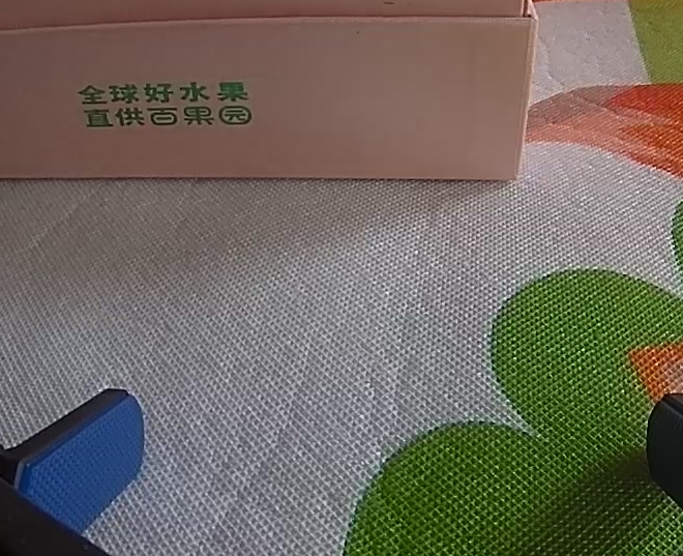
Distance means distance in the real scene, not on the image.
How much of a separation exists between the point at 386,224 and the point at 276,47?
5.5 centimetres

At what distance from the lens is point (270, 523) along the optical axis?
141mm

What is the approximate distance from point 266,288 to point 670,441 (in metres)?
0.101

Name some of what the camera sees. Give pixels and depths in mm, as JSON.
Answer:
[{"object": "colourful play mat", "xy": [278, 304], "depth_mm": 183}]

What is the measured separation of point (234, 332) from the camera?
177mm

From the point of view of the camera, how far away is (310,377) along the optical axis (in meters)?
0.167

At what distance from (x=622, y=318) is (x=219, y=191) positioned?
114 millimetres

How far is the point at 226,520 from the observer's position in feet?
0.463

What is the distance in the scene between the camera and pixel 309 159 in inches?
8.41

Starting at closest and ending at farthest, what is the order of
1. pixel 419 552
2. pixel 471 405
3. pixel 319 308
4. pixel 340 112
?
1. pixel 419 552
2. pixel 471 405
3. pixel 319 308
4. pixel 340 112

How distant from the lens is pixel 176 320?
180 mm

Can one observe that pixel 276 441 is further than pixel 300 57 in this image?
No

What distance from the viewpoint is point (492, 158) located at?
211 millimetres

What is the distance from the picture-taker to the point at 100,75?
19.8 cm

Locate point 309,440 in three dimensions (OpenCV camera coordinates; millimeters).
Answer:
(-7, 33, 154)

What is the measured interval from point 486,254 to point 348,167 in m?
0.048

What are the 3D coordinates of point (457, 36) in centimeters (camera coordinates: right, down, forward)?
(2.9, -6.0, 18.6)

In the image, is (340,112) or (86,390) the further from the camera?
(340,112)
